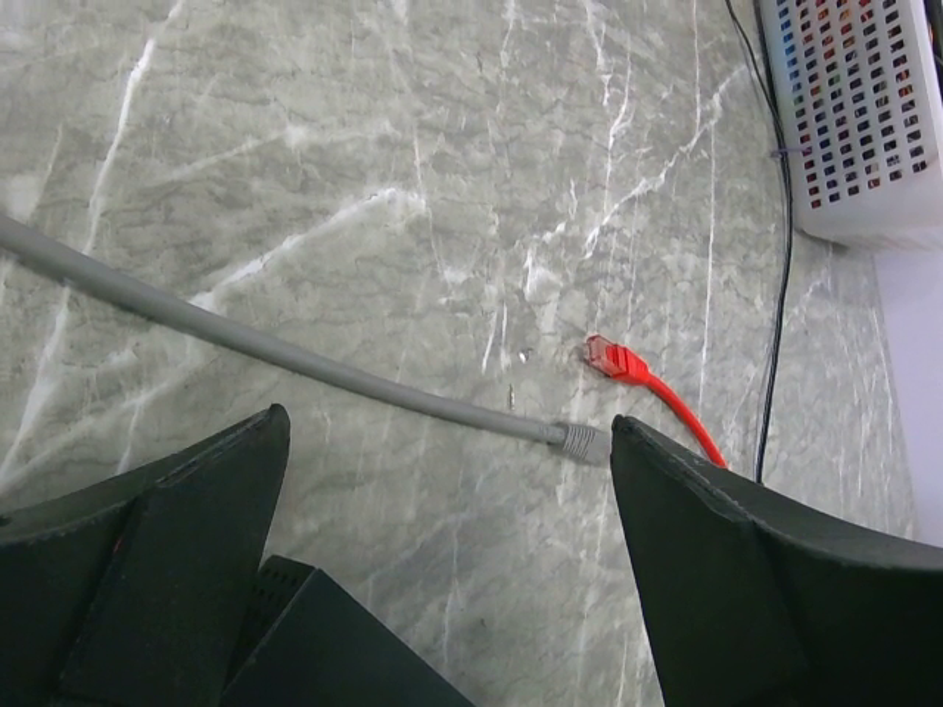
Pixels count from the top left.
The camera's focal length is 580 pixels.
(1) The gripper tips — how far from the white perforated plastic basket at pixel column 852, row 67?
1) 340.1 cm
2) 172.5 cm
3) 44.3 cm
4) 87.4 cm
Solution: 3)
